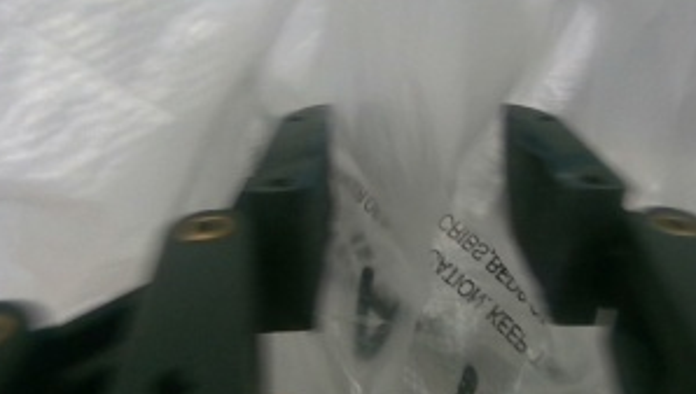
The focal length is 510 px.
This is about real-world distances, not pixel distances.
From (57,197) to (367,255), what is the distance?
0.324 ft

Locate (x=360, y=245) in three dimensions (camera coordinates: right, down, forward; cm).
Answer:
(0.4, 1.3, 13.6)

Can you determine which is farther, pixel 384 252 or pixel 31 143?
pixel 31 143

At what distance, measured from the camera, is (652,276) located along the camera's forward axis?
66 millimetres

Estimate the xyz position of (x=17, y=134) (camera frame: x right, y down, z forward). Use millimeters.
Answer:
(-105, -20, 170)

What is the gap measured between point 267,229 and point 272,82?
0.097 meters

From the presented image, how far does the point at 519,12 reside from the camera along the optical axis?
168 mm

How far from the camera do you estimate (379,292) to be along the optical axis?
5.03 inches

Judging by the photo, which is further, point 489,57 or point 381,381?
point 489,57

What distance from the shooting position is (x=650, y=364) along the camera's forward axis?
2.60 inches

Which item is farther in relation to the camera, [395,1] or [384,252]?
[395,1]

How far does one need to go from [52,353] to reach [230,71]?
0.124 meters

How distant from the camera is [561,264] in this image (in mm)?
83

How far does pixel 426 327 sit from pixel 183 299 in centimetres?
6.7

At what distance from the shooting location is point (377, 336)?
12.2cm

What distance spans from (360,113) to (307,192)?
81 millimetres

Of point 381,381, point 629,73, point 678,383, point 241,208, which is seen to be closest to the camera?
point 678,383

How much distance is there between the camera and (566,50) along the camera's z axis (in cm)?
16.0

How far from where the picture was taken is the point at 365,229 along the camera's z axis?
0.457 feet

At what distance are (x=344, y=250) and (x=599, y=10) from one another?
0.121 m

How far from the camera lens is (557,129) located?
0.318 ft

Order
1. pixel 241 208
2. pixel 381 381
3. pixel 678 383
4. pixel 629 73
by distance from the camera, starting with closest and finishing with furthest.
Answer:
pixel 678 383 → pixel 241 208 → pixel 381 381 → pixel 629 73

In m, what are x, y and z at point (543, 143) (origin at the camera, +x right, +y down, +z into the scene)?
(0.037, -0.010, 0.092)
